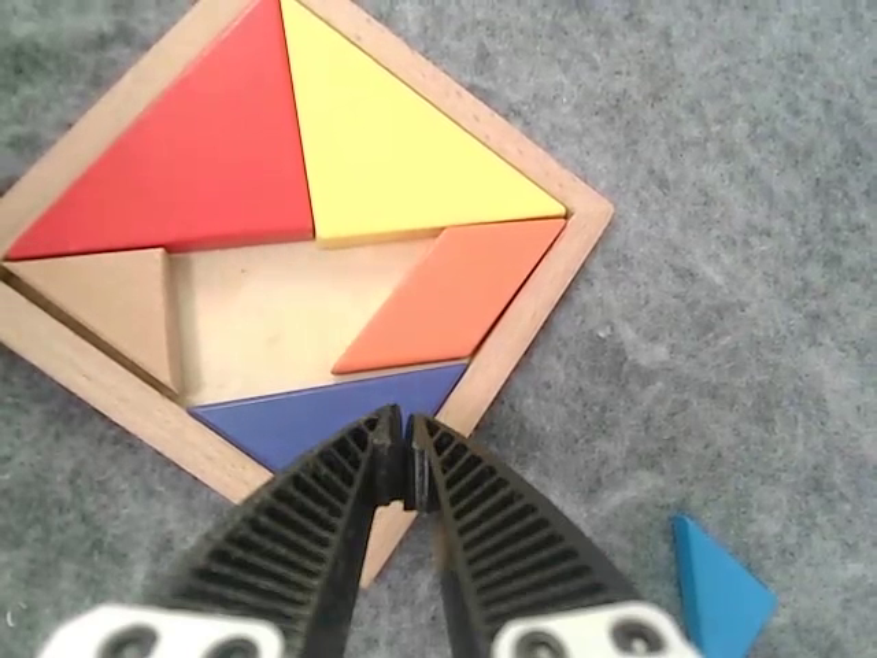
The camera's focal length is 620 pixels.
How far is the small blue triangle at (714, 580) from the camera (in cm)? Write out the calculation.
Actual span: about 2.0 cm
Opposite edges: (684, 614), (734, 559)
Span in pixels = sqrt((734 - 684)^2 + (614 - 559)^2) = 74 px
Distance from the camera = focal length * actual span / span in pixels = 620 * 2.0 / 74 = 16.8 cm
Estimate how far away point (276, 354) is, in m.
0.156
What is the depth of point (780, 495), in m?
0.183
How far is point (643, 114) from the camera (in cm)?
19.6
